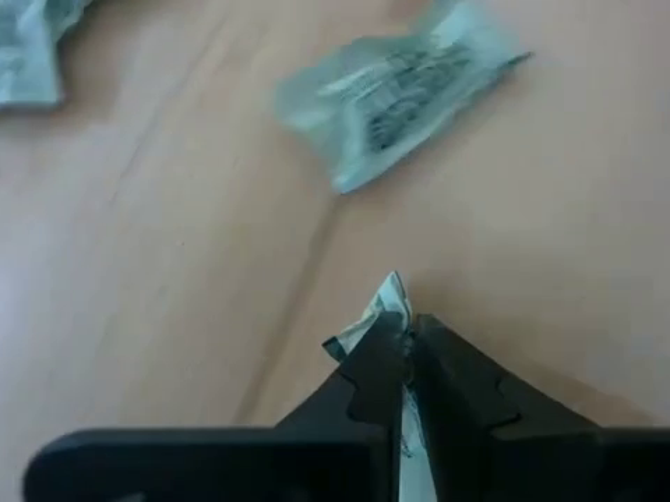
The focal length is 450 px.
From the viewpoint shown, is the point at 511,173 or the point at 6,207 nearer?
the point at 511,173

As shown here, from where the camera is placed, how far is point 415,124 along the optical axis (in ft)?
0.341

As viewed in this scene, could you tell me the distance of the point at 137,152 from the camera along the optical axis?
0.128 m

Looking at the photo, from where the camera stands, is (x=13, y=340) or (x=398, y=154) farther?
(x=13, y=340)

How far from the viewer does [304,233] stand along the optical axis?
0.386 feet

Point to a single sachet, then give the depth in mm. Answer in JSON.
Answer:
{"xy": [388, 310], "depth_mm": 108}

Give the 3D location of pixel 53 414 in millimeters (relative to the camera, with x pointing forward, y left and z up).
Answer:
(127, 76, -45)

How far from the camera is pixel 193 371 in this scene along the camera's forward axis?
0.121m

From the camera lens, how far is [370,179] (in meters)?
0.108

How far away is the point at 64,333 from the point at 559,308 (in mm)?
130

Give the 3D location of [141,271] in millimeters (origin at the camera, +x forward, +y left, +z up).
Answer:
(125, 52, -5)

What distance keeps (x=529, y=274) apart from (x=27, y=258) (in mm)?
136

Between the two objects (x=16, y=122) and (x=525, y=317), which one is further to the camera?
(x=16, y=122)

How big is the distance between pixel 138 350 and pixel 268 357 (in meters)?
0.036

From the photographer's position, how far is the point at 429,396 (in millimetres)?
84

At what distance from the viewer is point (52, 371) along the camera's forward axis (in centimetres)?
12.8

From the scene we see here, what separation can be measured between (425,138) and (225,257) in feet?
0.195

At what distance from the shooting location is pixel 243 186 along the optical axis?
0.122 meters
